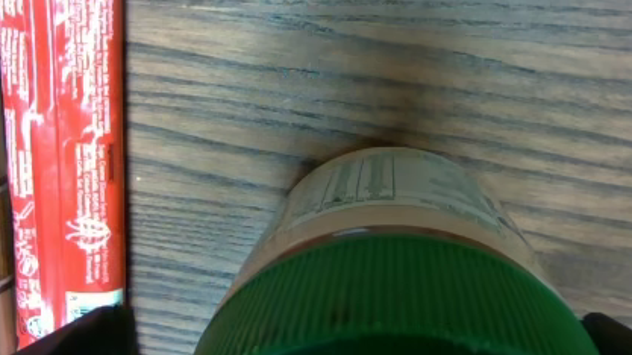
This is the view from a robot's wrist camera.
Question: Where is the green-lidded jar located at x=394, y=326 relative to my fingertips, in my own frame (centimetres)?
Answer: right 0.6 cm, up 2.8 cm, back 2.6 cm

